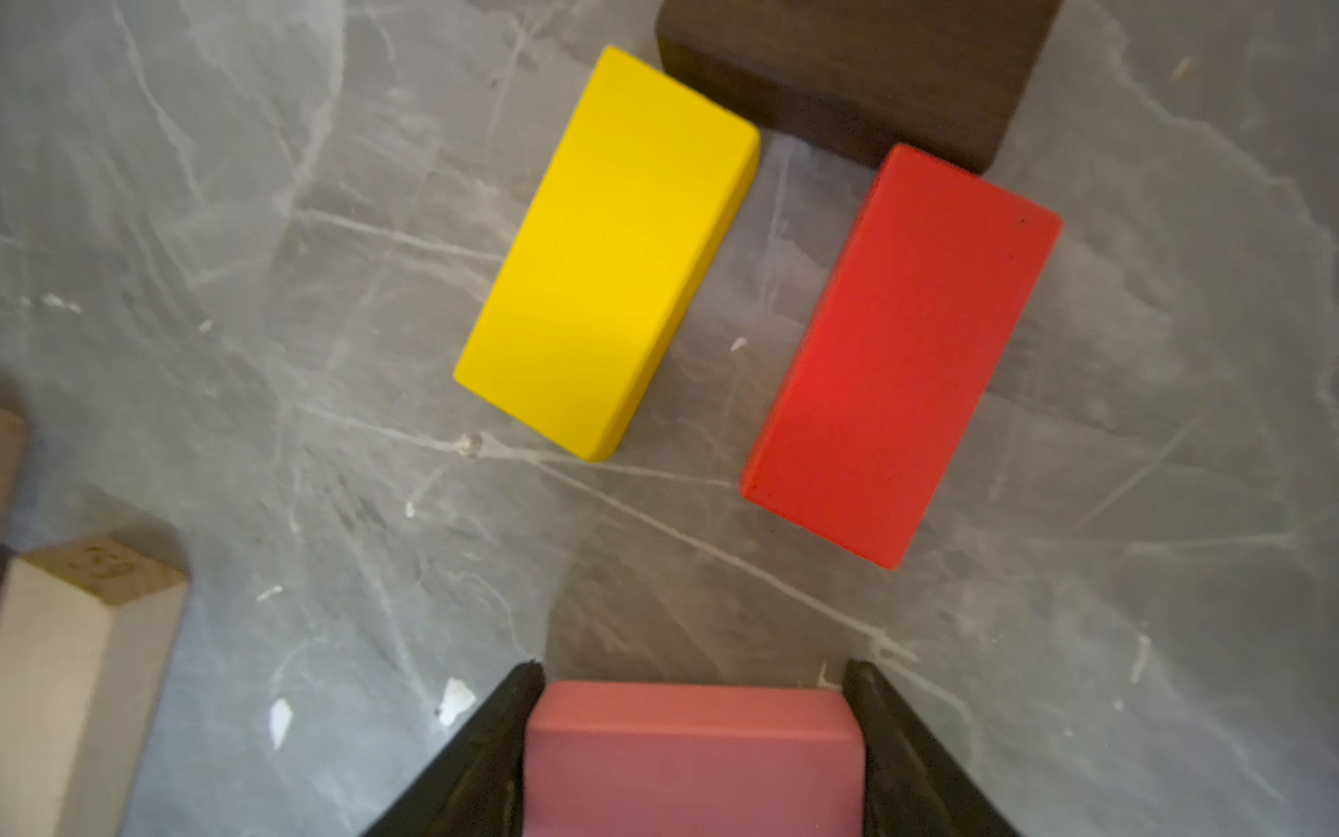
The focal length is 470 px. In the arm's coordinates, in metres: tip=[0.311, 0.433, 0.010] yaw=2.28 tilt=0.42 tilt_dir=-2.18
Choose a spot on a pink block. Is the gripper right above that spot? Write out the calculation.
Pink block: pixel (692, 762)
Spot straight below the gripper: (685, 689)
Gap right in the image ≈ 0.003 m
Gap up in the image ≈ 0.004 m
Image right, in the arm's axes = (cos(yaw), sin(yaw)) = (cos(2.28), sin(2.28)) = (-0.651, 0.759)
Image up, in the arm's axes = (-sin(yaw), cos(yaw)) = (-0.759, -0.651)
Move = gap right × image right + gap up × image up = 0.003 × (-0.651, 0.759) + 0.004 × (-0.759, -0.651) = (-0.005, 0.000) m
New position = tip + move = (0.311, 0.433) + (-0.005, 0.000) = (0.306, 0.433) m
Distance to move = √((-0.005)² + 0.000²) = 0.005 m
Lined up (within 0.02 m)? 0.005 < 0.02, so yes
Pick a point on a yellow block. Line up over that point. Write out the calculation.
Yellow block: pixel (608, 252)
Spot straight below the gripper: (685, 689)
Gap right in the image ≈ -0.011 m
Gap up in the image ≈ 0.076 m
Image right, in the arm's axes = (cos(yaw), sin(yaw)) = (cos(2.28), sin(2.28)) = (-0.651, 0.759)
Image up, in the arm's axes = (-sin(yaw), cos(yaw)) = (-0.759, -0.651)
Move = gap right × image right + gap up × image up = -0.011 × (-0.651, 0.759) + 0.076 × (-0.759, -0.651) = (-0.051, -0.058) m
New position = tip + move = (0.311, 0.433) + (-0.051, -0.058) = (0.260, 0.375) m
Distance to move = √((-0.051)² + (-0.058)²) = 0.077 m
Lined up before the move (within 0.02 m)? 0.077 ≥ 0.02, so no
